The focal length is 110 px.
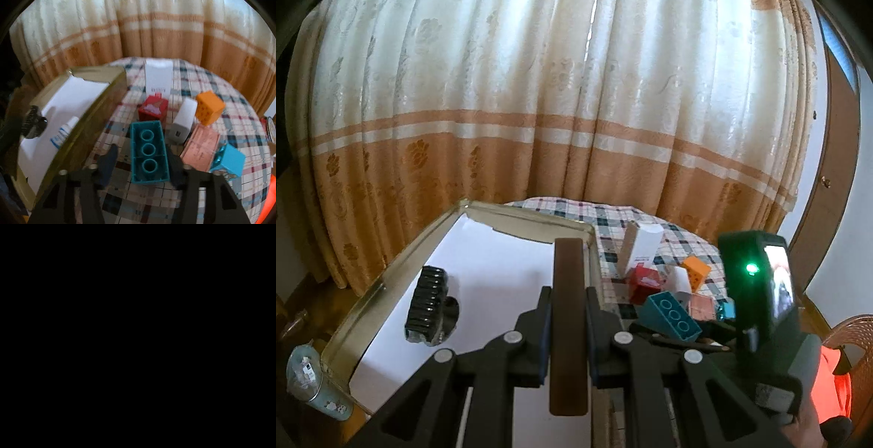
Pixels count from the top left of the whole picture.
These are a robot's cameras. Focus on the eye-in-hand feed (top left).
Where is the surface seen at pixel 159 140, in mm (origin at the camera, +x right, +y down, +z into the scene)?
(20, 21, 104)

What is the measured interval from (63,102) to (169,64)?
23.4 centimetres

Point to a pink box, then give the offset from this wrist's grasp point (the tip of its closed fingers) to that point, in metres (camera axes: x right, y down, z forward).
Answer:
[201, 148], offset (0.075, 0.000, -0.019)

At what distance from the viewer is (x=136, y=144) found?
108 mm

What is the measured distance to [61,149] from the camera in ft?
0.28

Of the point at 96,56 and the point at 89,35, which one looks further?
the point at 96,56

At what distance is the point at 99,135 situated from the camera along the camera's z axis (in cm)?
15.6

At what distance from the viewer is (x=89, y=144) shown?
13.4cm

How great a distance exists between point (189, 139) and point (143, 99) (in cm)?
11.6

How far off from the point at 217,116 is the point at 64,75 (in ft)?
1.21

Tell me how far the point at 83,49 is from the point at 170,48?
471 mm

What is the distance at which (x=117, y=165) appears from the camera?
12.6 centimetres

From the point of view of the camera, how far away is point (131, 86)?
0.23 metres

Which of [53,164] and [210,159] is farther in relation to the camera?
[210,159]

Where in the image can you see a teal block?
[148, 153]

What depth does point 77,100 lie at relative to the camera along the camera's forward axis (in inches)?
8.05

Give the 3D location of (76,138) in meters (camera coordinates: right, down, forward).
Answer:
(-0.073, 0.023, 0.107)

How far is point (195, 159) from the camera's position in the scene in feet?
0.34

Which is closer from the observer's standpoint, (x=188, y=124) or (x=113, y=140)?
(x=188, y=124)
